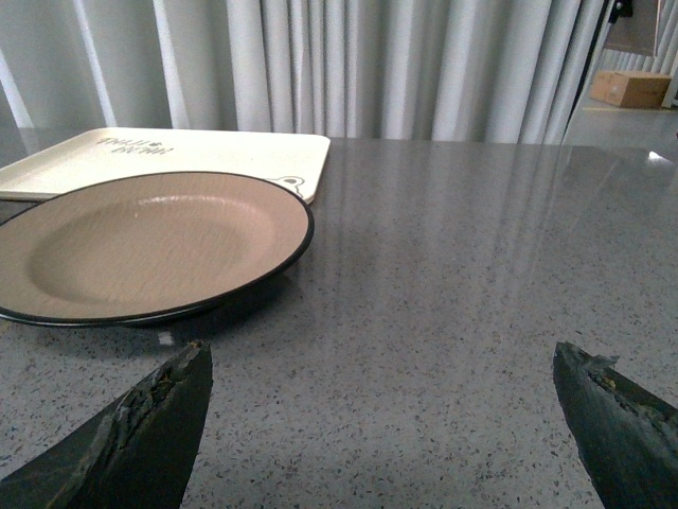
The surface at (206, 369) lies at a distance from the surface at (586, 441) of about 3 in.
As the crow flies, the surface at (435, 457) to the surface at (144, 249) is 10 in.
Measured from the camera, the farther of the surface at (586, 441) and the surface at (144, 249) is the surface at (144, 249).
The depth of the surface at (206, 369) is 4 in.
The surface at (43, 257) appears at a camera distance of 11 in.
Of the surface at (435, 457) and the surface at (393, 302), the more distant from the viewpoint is the surface at (393, 302).
